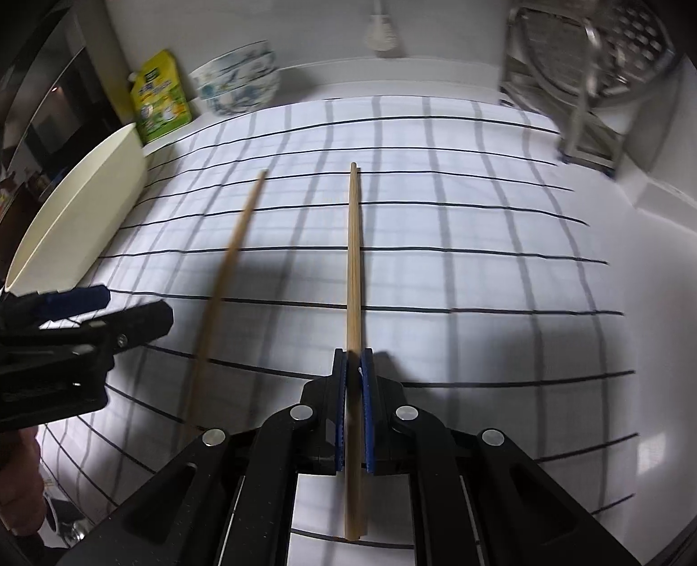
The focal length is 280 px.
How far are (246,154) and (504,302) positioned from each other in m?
0.27

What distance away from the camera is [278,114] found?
0.25 m

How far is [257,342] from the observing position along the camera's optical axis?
140 millimetres

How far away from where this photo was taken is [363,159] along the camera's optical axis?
0.711ft

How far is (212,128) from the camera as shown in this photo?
28.0cm

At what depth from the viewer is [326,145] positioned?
237 millimetres

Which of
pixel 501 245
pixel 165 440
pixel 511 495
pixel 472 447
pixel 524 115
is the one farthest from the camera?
pixel 524 115

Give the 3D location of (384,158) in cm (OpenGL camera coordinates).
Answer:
(2.9, 10.5, -21.4)

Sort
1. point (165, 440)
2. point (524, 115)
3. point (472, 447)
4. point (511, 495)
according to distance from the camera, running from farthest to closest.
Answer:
point (524, 115) → point (165, 440) → point (472, 447) → point (511, 495)

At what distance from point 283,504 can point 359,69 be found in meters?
0.48

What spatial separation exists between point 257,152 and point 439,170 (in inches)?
7.03

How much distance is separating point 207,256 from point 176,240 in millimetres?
49

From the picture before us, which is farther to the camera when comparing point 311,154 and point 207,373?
point 311,154

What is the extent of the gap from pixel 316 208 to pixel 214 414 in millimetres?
147

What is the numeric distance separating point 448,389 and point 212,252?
0.573 feet

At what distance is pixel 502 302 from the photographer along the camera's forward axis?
13.2 cm

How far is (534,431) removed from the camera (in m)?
0.09

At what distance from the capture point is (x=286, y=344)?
138 millimetres

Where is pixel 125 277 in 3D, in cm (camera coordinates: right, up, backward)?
(-19.9, 0.7, -18.8)

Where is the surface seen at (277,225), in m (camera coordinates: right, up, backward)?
(-0.049, 0.040, -0.186)

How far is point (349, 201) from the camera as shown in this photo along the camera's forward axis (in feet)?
0.62

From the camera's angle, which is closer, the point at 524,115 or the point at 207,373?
the point at 207,373

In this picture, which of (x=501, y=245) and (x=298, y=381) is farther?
(x=501, y=245)
